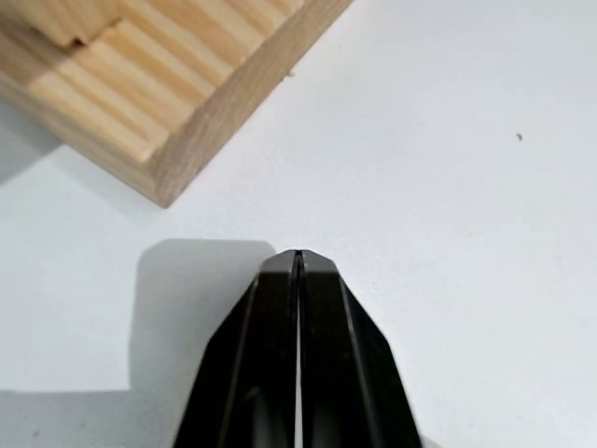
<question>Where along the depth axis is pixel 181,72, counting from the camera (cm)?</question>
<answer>~8.4 cm.</answer>
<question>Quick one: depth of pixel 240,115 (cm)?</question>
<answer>~10.5 cm.</answer>
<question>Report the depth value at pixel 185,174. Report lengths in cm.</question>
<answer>~9.6 cm.</answer>
